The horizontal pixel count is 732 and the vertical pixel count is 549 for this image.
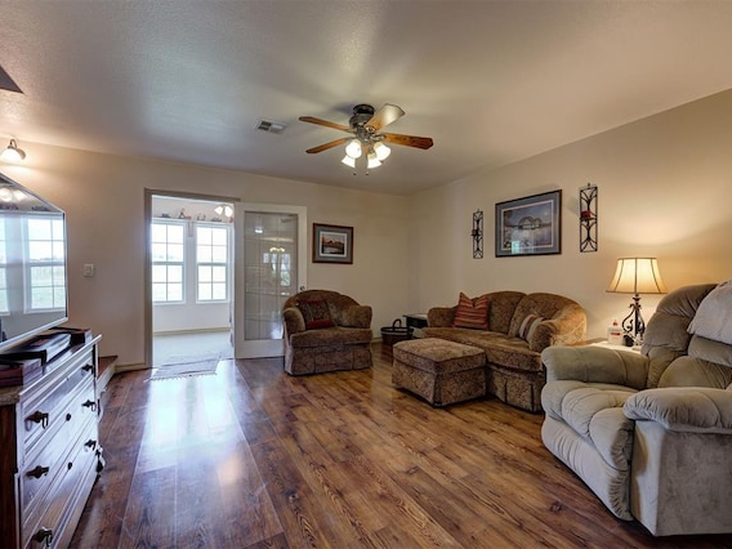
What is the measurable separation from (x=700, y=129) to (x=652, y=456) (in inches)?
100

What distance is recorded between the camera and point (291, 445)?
87.6 inches

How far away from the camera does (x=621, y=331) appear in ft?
8.84

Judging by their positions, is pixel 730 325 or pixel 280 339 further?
pixel 280 339

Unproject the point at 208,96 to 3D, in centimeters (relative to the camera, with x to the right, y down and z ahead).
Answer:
(-118, -133, 246)

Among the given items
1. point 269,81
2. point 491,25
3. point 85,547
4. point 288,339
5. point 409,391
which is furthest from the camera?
point 288,339

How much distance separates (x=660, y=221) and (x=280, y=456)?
3471mm

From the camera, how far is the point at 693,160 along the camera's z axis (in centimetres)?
252

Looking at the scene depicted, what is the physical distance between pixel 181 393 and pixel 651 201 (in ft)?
15.0

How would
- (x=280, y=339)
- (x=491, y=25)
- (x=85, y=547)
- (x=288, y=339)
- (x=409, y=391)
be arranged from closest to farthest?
(x=85, y=547) < (x=491, y=25) < (x=409, y=391) < (x=288, y=339) < (x=280, y=339)

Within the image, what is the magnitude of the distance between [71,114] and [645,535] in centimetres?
466

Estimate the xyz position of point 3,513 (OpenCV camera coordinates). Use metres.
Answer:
(-1.07, 0.71, 0.98)

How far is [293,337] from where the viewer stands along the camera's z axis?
3.74 m

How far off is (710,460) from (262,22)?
2963 mm

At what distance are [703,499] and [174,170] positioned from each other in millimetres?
5185

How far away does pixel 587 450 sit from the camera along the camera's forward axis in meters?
1.72

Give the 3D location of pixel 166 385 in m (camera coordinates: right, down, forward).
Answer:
(-2.02, 1.13, 3.37)

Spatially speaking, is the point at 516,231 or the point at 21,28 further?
the point at 516,231

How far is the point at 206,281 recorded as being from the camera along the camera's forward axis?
22.6 feet

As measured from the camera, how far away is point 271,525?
152 cm

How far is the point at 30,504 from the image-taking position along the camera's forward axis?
110cm

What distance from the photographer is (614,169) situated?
3011 millimetres
